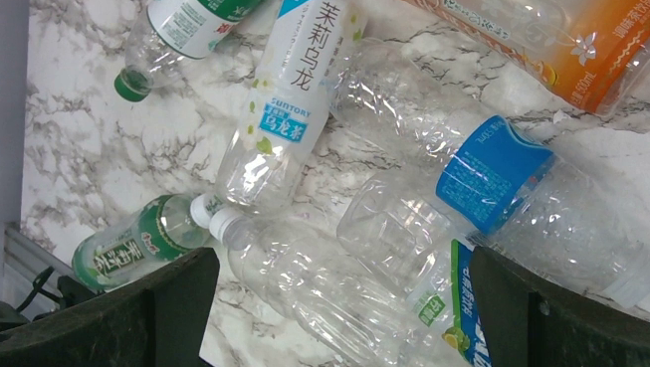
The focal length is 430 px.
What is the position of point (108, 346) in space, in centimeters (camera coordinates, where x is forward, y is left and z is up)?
(8.5, 4.2, -3.2)

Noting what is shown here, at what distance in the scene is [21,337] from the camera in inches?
3.05

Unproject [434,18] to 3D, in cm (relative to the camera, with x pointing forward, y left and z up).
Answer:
(30.3, -7.8, 11.6)

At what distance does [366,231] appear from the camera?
26.7 cm

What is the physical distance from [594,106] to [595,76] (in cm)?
2.0

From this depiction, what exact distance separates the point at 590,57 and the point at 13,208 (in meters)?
0.850

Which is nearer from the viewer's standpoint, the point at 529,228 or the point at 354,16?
the point at 529,228

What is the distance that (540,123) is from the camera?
0.863ft

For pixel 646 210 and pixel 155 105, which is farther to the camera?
pixel 155 105

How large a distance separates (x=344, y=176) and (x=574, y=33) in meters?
0.197

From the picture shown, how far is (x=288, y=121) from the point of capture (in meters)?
0.316

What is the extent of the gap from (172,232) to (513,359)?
348mm

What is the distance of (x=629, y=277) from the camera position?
20.0 cm

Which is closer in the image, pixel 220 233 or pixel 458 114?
pixel 458 114

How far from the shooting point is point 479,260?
0.439 feet

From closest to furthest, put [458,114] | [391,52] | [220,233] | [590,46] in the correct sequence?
[590,46]
[458,114]
[391,52]
[220,233]

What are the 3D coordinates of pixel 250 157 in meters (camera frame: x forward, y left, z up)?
(0.324, 0.054, 0.019)

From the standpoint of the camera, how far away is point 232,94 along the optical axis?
42.5cm

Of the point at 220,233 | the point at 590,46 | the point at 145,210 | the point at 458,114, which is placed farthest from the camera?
the point at 145,210

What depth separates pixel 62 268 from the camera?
2.123ft

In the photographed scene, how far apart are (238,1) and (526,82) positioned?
237 millimetres

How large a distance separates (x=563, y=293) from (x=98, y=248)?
1.530ft

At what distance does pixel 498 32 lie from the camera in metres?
0.226
